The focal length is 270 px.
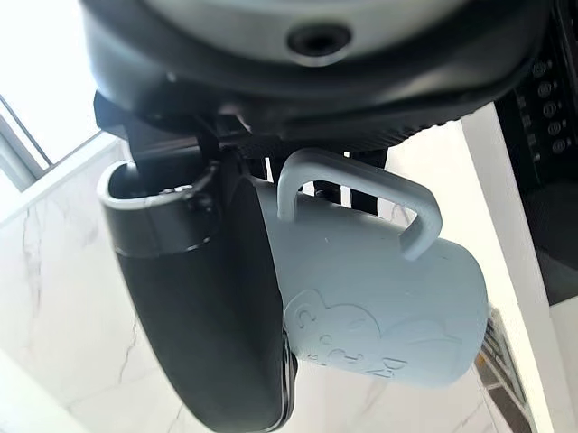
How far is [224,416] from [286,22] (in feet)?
0.30

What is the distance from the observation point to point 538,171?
34.5 centimetres

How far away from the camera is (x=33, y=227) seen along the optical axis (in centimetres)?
81.5

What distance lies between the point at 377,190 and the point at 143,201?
0.215ft

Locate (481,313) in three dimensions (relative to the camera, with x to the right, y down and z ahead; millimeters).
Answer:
(78, 36, 111)

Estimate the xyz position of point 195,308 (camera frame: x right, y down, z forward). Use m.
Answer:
(-0.021, 0.019, 0.062)

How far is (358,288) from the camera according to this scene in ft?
0.33

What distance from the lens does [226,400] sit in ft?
0.24

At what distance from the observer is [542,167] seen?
0.34m

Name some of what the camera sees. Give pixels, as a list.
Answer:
- mug (378, 307)

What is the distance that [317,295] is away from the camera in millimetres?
97

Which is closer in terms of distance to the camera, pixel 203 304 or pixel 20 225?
pixel 203 304

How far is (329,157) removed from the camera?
83 mm

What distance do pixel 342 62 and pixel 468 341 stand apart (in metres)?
0.12

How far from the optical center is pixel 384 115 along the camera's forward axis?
5.3 cm

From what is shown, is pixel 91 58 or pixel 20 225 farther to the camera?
pixel 20 225

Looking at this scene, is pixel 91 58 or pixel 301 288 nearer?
pixel 91 58
